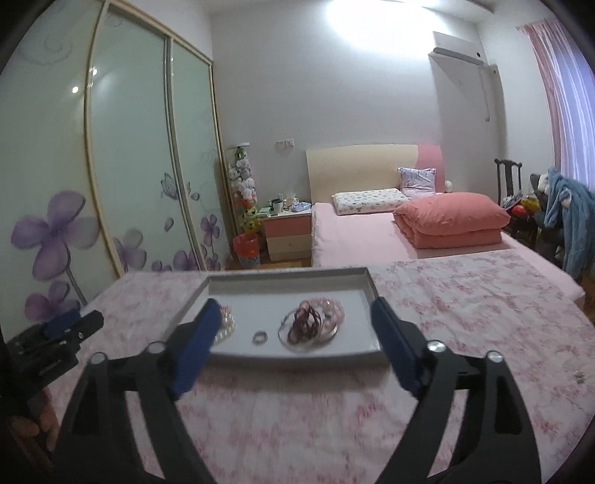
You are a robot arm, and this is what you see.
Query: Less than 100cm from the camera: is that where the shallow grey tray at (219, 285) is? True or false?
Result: True
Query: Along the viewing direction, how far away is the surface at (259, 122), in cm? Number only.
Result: 210.0
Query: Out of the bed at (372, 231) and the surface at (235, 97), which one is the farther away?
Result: surface at (235, 97)
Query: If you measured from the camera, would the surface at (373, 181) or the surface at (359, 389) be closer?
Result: surface at (359, 389)
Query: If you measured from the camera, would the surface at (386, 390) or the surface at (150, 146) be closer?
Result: surface at (386, 390)
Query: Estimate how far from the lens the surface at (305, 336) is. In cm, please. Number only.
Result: 30.7
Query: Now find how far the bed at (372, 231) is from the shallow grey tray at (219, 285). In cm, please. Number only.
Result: 124.9
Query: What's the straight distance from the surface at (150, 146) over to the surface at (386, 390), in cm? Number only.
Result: 161.2
